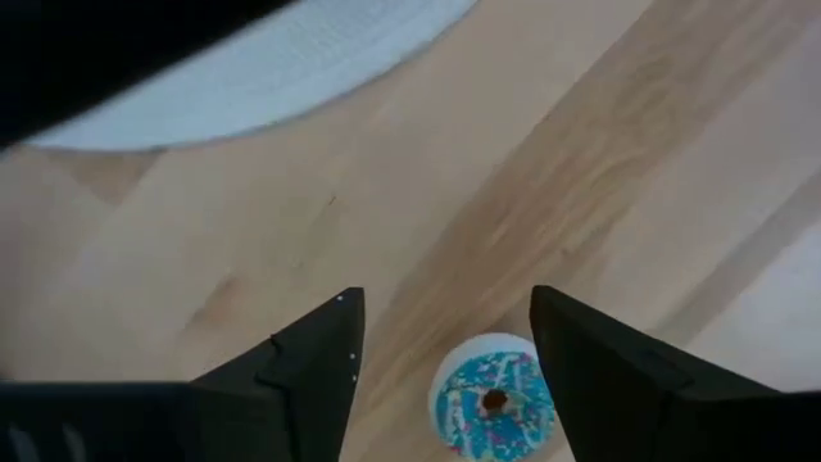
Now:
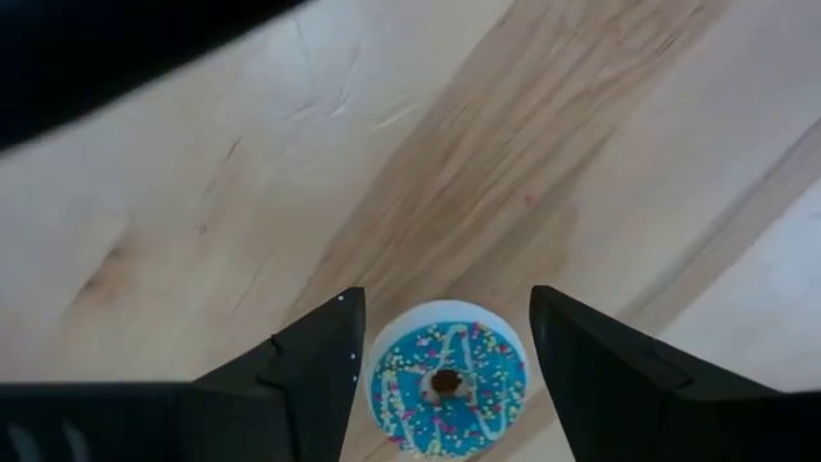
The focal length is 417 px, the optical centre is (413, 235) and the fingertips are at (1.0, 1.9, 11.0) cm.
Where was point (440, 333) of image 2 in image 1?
[497, 360]
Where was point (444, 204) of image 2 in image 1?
[499, 255]
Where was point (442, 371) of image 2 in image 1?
[492, 391]
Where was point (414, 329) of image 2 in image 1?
[475, 357]
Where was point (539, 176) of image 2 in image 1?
[573, 234]
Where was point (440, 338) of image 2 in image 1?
[497, 364]
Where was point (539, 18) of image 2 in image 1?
[577, 113]
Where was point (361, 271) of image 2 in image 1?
[427, 307]
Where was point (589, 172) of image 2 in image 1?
[614, 232]
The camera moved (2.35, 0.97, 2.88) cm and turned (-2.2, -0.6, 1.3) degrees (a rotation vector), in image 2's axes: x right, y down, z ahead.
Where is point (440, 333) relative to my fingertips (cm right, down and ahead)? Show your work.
Match in image 1: (497, 360)
Lens distortion: small
With the camera's turn undone = (497, 360) rotated by (2.2, 0.6, -1.3) degrees = (503, 341)
Disparity in x = 503 - 440 = 63 px
Pixels from centre = 503 - 413 = 90 px
Depth = (focal length * move right - pixels from centre * move ahead) / disparity = (417 * 2.35 - 90 * 2.88) / 63 = (979.95 - 259.2) / 63 = 720.75 / 63 = 11.4 cm
Right of the camera = (x - centre x) * depth / focal length = (440 - 413) * 11.4 / 417 = 0.7 cm
Down from the camera = (y - centre y) * depth / focal length = (333 - 235) * 11.4 / 417 = 2.7 cm
From the fingertips = (right, down, depth) - fingertips = (0.7, 2.7, 11.4) - (1.0, 1.9, 11.0) = (-0.3, 0.8, 0.4) cm
Between the fingers? yes
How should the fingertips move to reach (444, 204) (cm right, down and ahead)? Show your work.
Match in image 1: (499, 255)
Lens distortion: small
With the camera's turn undone = (499, 255) rotated by (2.2, 0.6, -1.3) degrees = (504, 237)
Disparity in x = 504 - 444 = 60 px
Pixels from centre = 504 - 413 = 91 px
Depth = (focal length * move right - pixels from centre * move ahead) / disparity = (417 * 2.35 - 91 * 2.88) / 60 = (979.95 - 262.08) / 60 = 717.87 / 60 = 12.0 cm
Right of the camera = (x - centre x) * depth / focal length = (444 - 413) * 12.0 / 417 = 0.9 cm
Down from the camera = (y - centre y) * depth / focal length = (204 - 235) * 12.0 / 417 = -0.9 cm
From the fingertips = (right, down, depth) - fingertips = (0.9, -0.9, 12.0) - (1.0, 1.9, 11.0) = (-0.1, -2.8, 1.0) cm
Between the fingers? no
